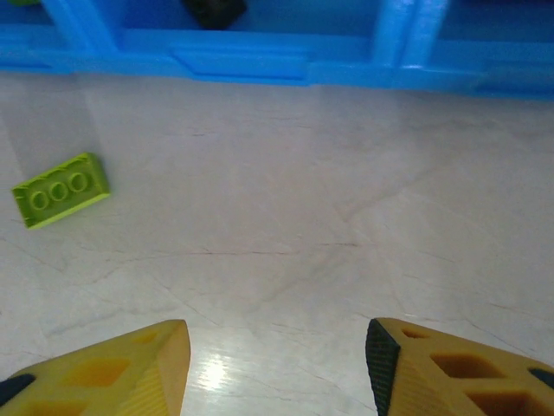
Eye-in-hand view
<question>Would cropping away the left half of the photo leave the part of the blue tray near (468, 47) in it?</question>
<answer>yes</answer>
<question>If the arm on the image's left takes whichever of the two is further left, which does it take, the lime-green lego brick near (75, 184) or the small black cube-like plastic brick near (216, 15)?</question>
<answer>the lime-green lego brick</answer>
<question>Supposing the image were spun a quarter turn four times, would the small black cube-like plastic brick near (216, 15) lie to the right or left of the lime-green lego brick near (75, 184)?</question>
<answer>right</answer>
